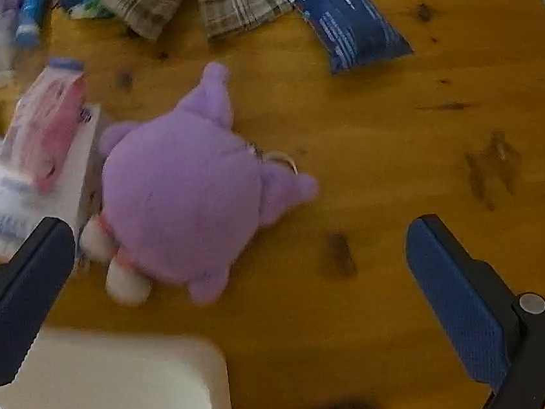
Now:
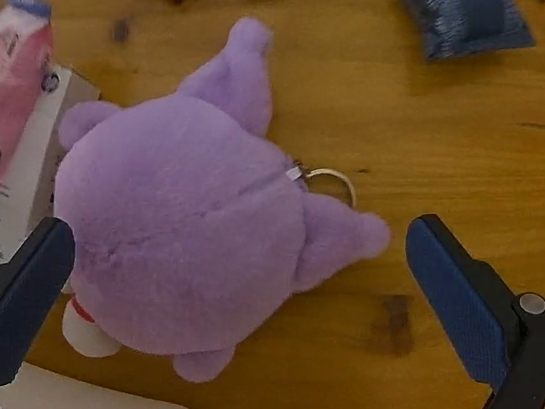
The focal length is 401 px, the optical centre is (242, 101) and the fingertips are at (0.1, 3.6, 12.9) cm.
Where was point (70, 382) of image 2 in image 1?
[102, 335]
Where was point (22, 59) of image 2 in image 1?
[68, 100]
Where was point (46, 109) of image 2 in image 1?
[85, 133]
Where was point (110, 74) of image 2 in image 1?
[123, 109]
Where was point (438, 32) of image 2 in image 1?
[337, 56]
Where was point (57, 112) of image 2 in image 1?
[93, 134]
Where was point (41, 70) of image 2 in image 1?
[79, 107]
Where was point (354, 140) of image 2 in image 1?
[292, 131]
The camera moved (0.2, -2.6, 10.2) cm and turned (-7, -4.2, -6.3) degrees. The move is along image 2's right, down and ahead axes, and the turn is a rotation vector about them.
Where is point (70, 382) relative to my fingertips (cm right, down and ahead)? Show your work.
In image 1: (102, 335)
Lens distortion: too large to triangulate
Depth by eye: about 16.9 cm
Right of the camera: about -9.7 cm
Down from the camera: about 15.8 cm
From the fingertips = (right, down, depth) - fingertips = (-9.7, 15.8, 16.9) - (0.1, 3.6, 12.9) = (-9.8, 12.2, 4.0) cm
Is that point where the fingertips would close? no
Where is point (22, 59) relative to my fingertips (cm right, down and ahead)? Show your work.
In image 1: (68, 100)
Lens distortion: too large to triangulate
Depth by eye: about 16.4 cm
Right of the camera: about -10.1 cm
Down from the camera: about -1.9 cm
From the fingertips = (right, down, depth) - fingertips = (-10.1, -1.9, 16.4) - (0.1, 3.6, 12.9) = (-10.2, -5.5, 3.5) cm
Is that point where the fingertips would close? no
